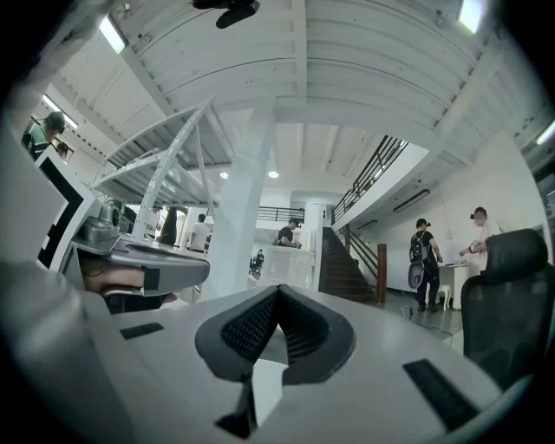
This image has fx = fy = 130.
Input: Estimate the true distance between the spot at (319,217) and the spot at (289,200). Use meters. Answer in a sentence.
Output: As the crow flies, the spot at (319,217) to the spot at (289,200) is 3.91m.
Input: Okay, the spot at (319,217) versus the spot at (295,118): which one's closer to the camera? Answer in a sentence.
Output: Measured from the camera, the closer of the spot at (319,217) and the spot at (295,118) is the spot at (295,118).
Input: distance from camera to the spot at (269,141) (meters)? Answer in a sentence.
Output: The image puts the spot at (269,141) at a depth of 1.17m.
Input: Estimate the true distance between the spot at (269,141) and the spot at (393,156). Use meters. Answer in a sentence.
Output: As the crow flies, the spot at (269,141) to the spot at (393,156) is 3.12m.
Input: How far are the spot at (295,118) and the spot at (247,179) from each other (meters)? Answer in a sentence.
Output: The actual distance between the spot at (295,118) and the spot at (247,179) is close to 1.07m.
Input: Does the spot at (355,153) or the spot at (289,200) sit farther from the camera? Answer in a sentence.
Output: Depth comparison of the spot at (355,153) and the spot at (289,200): the farther is the spot at (289,200).
